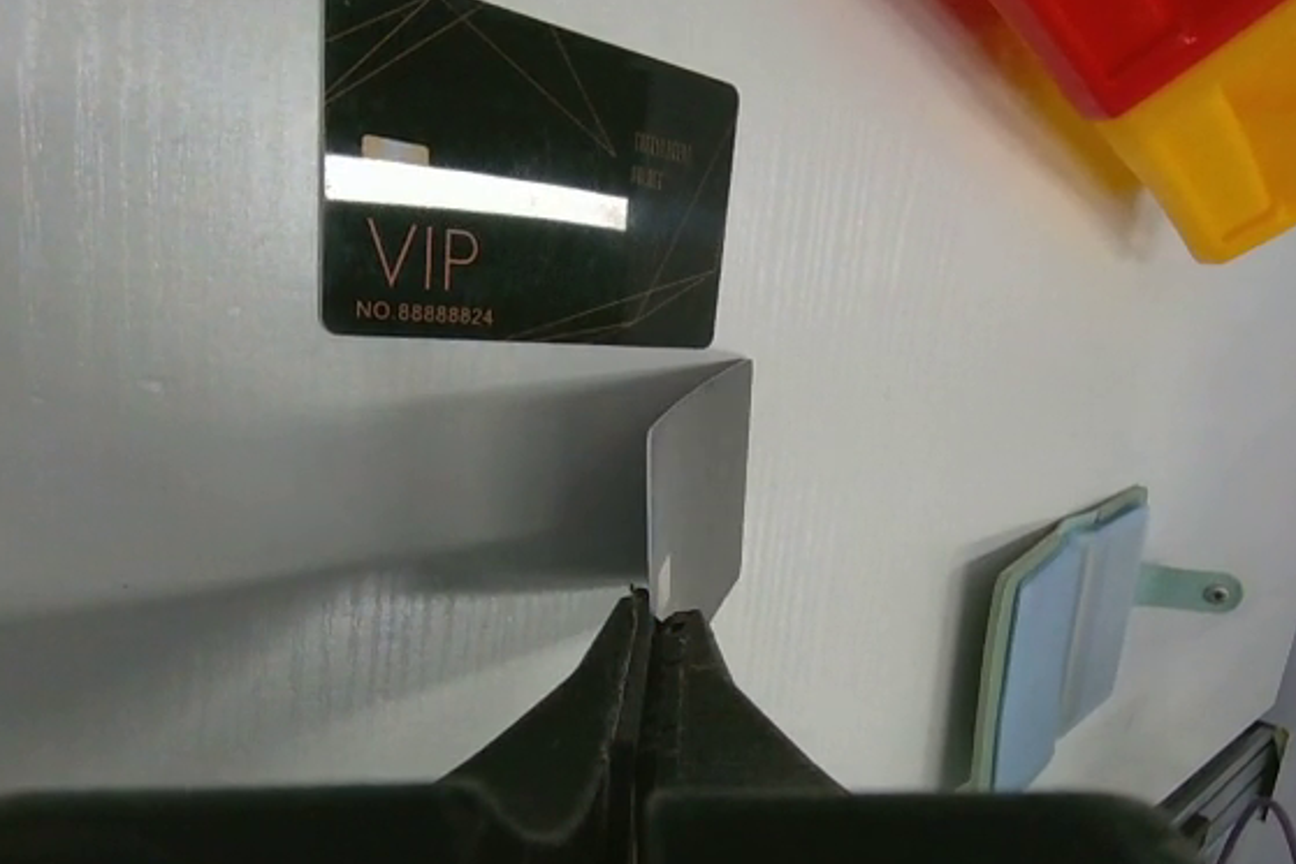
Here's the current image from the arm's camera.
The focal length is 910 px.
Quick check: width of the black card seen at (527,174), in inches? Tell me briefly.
2.1 inches wide.
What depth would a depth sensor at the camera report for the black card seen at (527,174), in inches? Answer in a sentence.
It's about 6.2 inches away.
